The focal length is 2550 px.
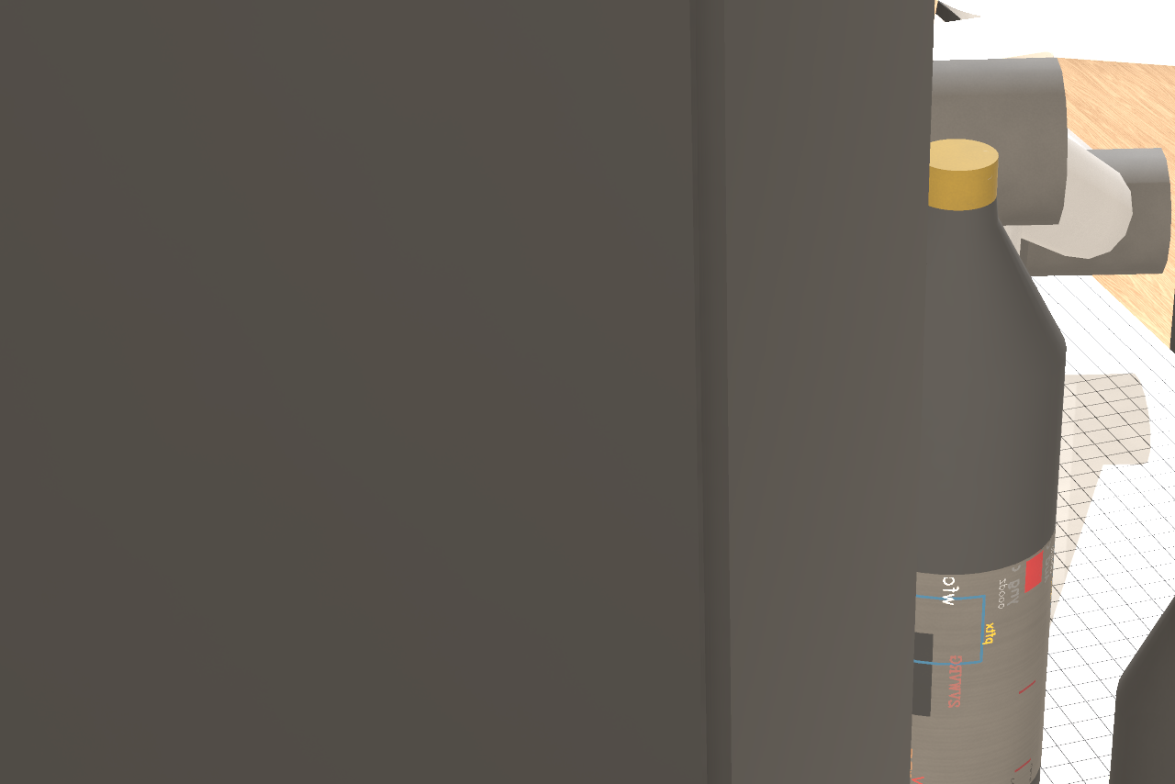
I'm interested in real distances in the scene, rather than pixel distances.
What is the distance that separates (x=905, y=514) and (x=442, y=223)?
23.7cm

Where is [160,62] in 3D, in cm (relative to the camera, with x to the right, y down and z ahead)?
(-12.0, -9.2, 71.5)

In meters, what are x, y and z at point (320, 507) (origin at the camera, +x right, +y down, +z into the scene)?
(-0.080, 0.035, 0.765)

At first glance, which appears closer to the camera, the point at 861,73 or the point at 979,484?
the point at 861,73

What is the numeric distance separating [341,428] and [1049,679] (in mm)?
535

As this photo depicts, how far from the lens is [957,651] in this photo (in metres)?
0.995

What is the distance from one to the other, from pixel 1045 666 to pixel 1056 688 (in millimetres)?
149

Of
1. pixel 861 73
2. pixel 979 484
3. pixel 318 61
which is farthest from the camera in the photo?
pixel 979 484

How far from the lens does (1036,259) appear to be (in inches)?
55.26

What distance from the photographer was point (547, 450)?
716 mm

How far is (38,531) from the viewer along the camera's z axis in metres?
0.825

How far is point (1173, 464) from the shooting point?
1351mm

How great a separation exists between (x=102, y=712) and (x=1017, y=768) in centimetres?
38.7

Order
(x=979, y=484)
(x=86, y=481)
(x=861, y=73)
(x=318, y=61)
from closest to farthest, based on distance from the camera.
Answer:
(x=318, y=61) < (x=861, y=73) < (x=86, y=481) < (x=979, y=484)

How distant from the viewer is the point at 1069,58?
14.167 ft

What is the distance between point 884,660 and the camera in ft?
2.854

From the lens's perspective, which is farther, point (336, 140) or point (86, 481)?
point (86, 481)

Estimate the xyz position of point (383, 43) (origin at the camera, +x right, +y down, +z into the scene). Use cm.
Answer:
(-5.4, -9.3, 67.9)

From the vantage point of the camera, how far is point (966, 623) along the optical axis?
0.989 meters

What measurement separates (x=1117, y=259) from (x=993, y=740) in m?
0.456

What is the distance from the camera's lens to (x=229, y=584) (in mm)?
797

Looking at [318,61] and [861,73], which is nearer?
[318,61]

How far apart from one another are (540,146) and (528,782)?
0.213 meters
